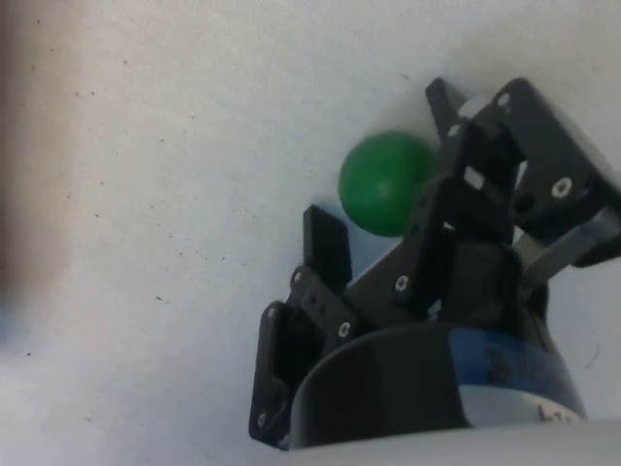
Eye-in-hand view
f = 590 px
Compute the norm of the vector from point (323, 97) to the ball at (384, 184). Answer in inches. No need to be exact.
2 inches.

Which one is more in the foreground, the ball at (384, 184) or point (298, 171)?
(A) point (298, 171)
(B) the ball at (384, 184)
B

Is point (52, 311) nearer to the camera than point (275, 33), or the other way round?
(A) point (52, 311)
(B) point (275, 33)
B

